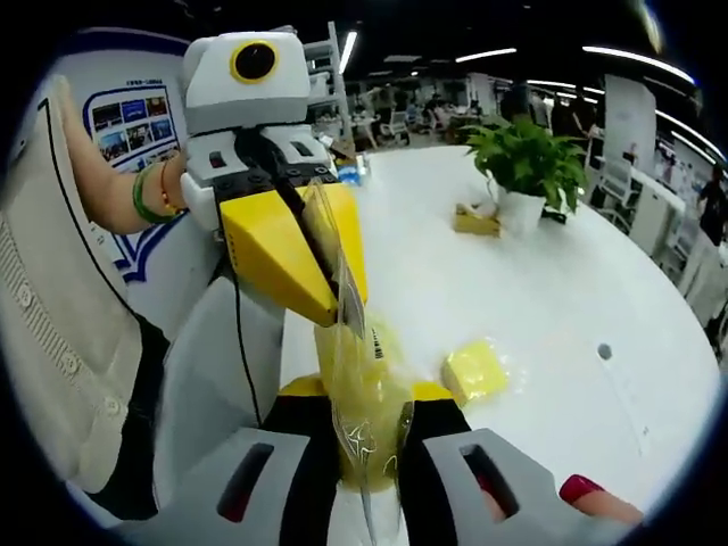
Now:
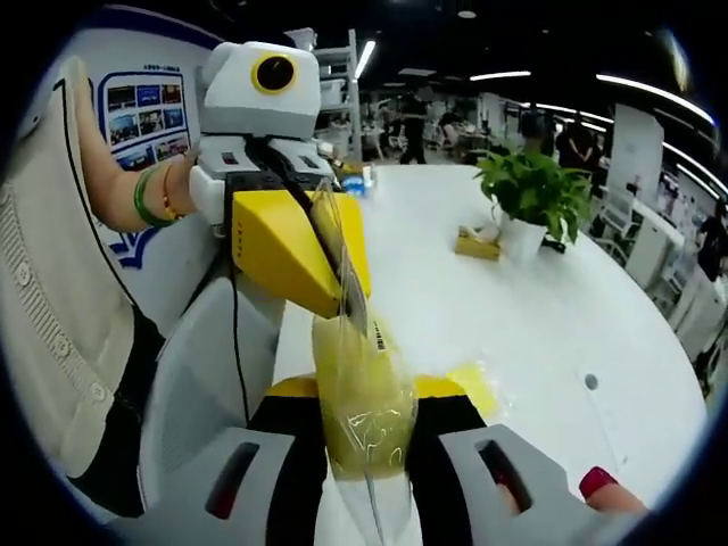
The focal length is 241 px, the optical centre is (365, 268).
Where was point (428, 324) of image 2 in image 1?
[432, 305]
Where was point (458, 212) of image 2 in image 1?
[455, 190]
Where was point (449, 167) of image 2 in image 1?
[443, 149]
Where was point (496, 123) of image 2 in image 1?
[487, 102]
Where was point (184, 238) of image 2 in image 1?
[186, 243]
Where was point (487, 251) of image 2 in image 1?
[487, 227]
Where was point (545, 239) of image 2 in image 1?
[544, 210]
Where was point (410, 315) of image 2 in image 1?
[413, 298]
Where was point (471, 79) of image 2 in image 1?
[457, 60]
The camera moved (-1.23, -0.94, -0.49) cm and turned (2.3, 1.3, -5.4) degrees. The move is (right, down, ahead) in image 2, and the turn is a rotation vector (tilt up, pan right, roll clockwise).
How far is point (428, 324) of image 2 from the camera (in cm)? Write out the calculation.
Same point in image 1: (432, 305)
Lens distortion: small
Without the rotation = (432, 305) rotated by (-2.3, -1.3, 5.4) degrees = (422, 321)
Shift in x = 422 - 428 = -6 px, too small to triangulate
Depth by eye ~ 45.2 cm
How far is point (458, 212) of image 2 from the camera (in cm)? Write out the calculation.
Same point in image 1: (455, 190)
Lens distortion: too large to triangulate
Depth by eye ~ 89.3 cm
